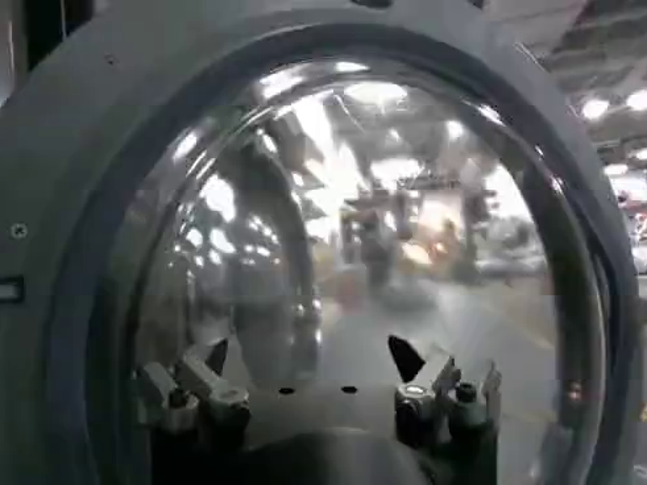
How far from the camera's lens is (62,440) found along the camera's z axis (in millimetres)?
193

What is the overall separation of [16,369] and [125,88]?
0.479 ft

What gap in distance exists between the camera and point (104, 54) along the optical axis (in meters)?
0.22

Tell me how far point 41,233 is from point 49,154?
0.131 ft

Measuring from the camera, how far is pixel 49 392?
7.55 inches

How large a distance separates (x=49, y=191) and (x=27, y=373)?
0.09m

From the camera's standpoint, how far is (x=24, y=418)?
0.607 ft

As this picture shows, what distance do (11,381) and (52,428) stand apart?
29mm

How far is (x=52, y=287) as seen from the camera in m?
0.19

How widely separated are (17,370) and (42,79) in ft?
0.47

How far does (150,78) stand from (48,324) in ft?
0.43

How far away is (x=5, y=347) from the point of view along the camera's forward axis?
18.6 centimetres

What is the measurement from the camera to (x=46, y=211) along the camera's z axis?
198mm

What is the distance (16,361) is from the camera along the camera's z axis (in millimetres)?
187

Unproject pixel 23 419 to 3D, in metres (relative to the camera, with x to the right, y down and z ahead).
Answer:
(-0.136, 0.080, 0.185)

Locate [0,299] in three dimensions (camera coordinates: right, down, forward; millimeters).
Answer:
(-149, 26, 188)

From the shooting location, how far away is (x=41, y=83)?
8.26 inches

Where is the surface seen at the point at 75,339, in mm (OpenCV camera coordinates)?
(-110, 43, 184)
